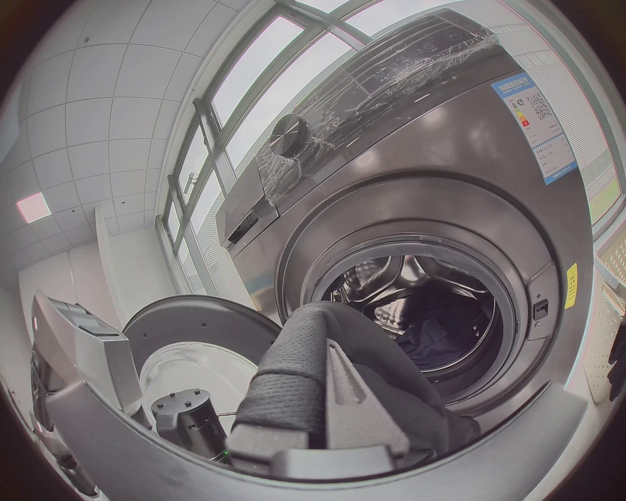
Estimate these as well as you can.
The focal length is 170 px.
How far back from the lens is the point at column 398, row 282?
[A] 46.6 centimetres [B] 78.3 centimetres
[A]
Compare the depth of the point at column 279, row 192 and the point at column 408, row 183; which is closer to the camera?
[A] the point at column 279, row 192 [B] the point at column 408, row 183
[B]
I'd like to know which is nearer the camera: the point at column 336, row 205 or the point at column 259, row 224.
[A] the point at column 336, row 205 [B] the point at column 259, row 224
[A]
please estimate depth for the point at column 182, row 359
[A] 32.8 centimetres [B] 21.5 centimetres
[B]
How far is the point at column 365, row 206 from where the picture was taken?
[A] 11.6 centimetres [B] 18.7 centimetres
[B]
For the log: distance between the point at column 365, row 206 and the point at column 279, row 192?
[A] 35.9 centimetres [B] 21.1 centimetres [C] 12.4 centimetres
[C]
